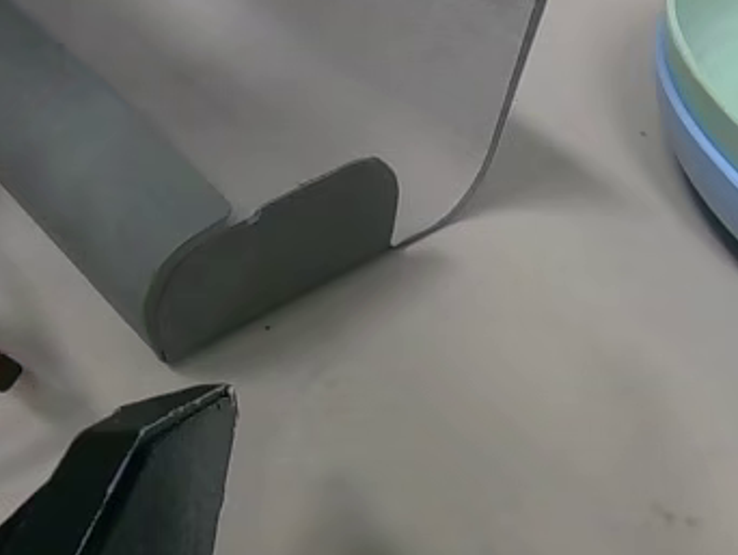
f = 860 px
Of point [536, 229] and point [130, 437], which is a longer way from the camera? -> point [536, 229]
Depth estimate for point [553, 372], please. Answer in centimetres. -> 16.7 centimeters
Say the depth of point [33, 316]. Answer in centimetres. -> 16.0 centimeters
Taking depth into account, what's the distance between point [33, 316] and point [719, 214]? Answer in centimetres. -> 14.5 centimeters
